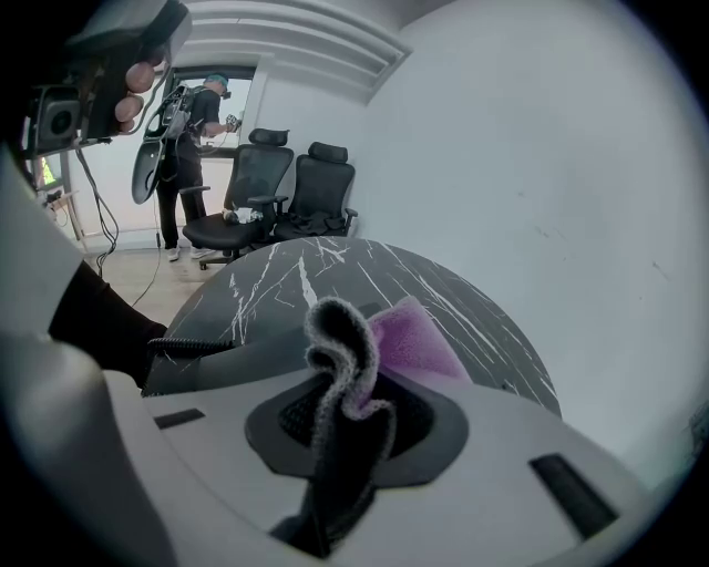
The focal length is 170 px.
closer one? the spot at x=387, y=188 / the spot at x=329, y=212
A. the spot at x=329, y=212
B. the spot at x=387, y=188
B
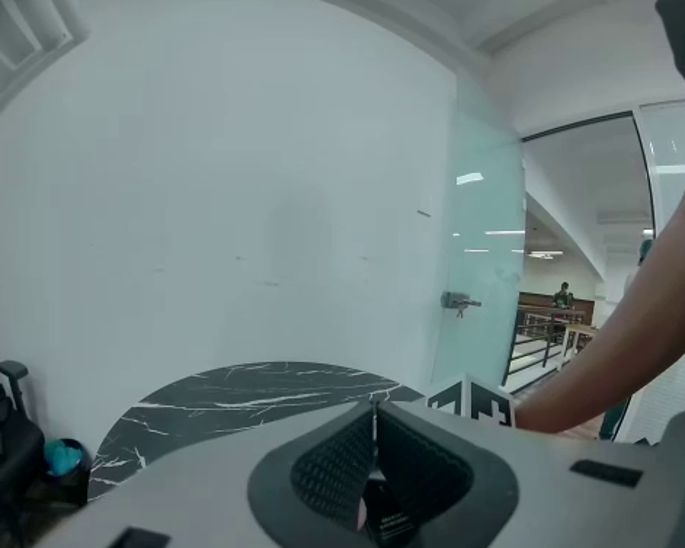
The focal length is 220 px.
closer one? the spot at x=370, y=305 / the spot at x=461, y=281
A. the spot at x=370, y=305
B. the spot at x=461, y=281
A
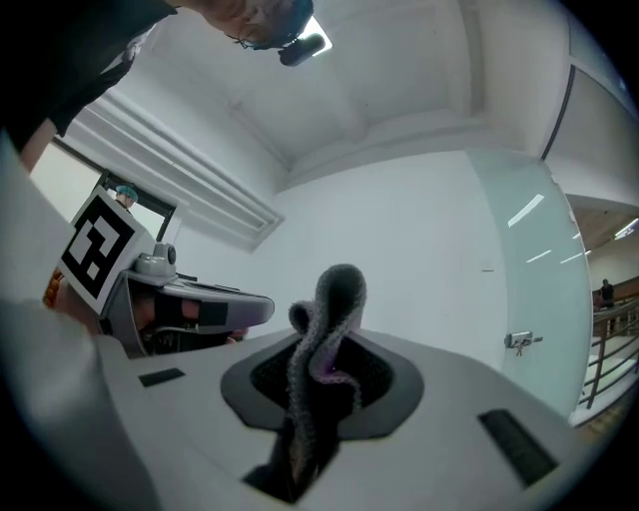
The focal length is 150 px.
closer one? the spot at x=218, y=218 / the spot at x=443, y=172
A. the spot at x=218, y=218
B. the spot at x=443, y=172
B
